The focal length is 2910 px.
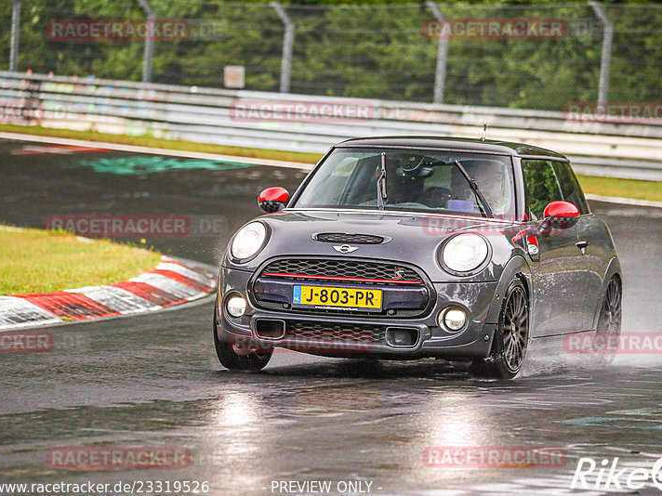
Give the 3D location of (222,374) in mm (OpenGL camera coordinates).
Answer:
(-613, -719, -16482)

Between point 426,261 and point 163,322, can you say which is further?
point 163,322

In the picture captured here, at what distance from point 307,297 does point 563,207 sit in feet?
7.71

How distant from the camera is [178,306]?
22637 mm

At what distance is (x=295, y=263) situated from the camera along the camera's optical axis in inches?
634

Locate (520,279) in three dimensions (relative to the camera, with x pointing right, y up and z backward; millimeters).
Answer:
(1077, -177, -16566)

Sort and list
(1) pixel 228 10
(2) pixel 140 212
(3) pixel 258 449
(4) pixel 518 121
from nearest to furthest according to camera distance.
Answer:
(3) pixel 258 449 < (2) pixel 140 212 < (4) pixel 518 121 < (1) pixel 228 10

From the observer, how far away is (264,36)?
2063 inches

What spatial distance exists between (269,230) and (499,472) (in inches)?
211

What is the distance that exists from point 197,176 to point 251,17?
1224 centimetres

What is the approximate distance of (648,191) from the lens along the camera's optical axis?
40.9 meters

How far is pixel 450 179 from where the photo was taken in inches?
699

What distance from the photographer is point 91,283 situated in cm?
2281

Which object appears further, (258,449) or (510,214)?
(510,214)

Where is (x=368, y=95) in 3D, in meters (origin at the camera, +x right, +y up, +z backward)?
(0.68, 2.74, -52.22)

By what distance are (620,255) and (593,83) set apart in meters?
20.4

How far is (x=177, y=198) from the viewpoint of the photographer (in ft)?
118

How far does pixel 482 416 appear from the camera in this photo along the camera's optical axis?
13.9 meters

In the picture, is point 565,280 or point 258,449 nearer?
point 258,449

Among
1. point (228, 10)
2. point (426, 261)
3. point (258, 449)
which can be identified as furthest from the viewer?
point (228, 10)

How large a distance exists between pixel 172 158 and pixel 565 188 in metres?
25.9

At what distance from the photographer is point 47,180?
3927 cm

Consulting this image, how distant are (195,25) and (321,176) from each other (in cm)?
3603
